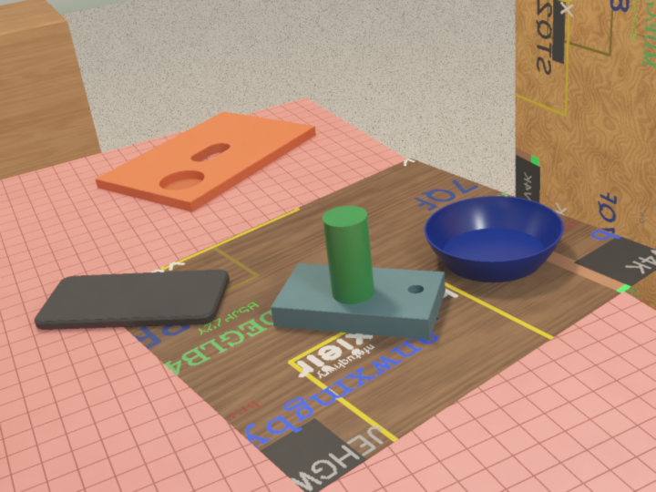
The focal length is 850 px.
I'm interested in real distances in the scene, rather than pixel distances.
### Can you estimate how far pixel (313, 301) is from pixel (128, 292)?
roughly 16.4 cm

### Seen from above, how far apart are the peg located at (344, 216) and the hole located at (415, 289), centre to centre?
roughly 4.7 cm

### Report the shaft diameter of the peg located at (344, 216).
roughly 3.2 cm

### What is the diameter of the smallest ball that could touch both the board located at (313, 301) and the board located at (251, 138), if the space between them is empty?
roughly 18.6 cm

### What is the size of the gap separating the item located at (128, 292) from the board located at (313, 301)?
roughly 5.0 cm

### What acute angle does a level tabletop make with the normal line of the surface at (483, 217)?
roughly 30 deg

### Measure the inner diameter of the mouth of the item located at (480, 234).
roughly 10.7 cm

